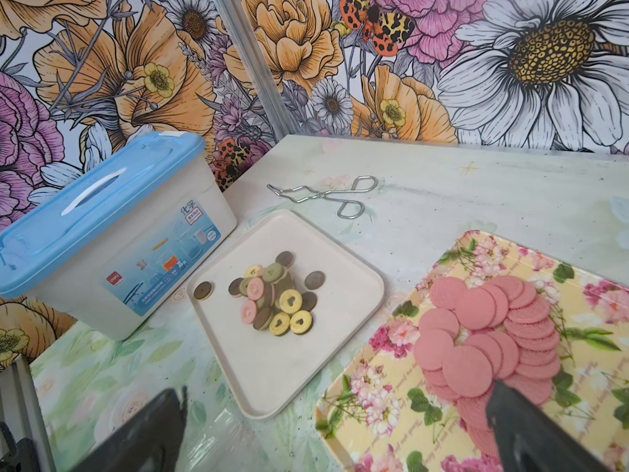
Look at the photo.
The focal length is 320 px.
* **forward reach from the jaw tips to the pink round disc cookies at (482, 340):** 16.9 centimeters
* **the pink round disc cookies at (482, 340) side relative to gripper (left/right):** right
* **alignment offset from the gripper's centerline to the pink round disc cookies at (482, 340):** right 14.0 centimeters, down 15.0 centimeters
